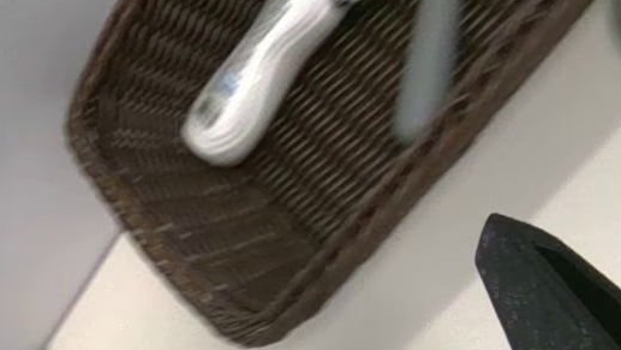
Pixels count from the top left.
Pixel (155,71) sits 448 millimetres from the camera.
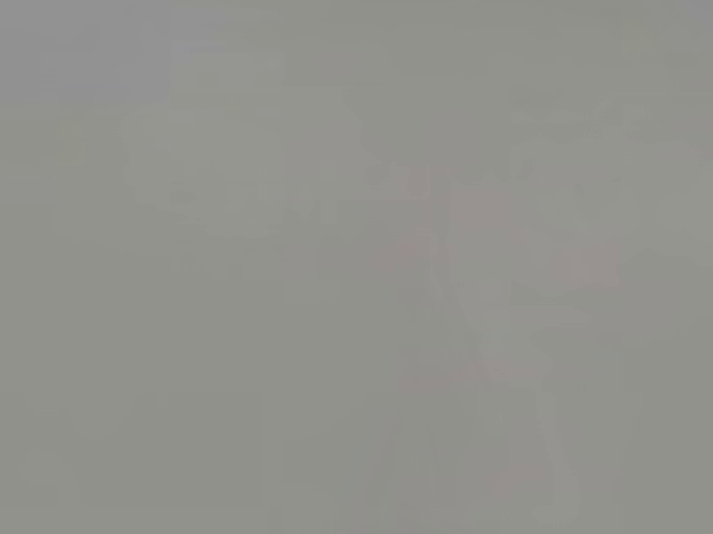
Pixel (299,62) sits 339 millimetres from the camera.
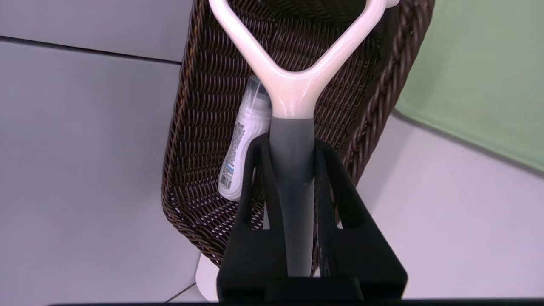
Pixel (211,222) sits 327 millimetres from the camera.
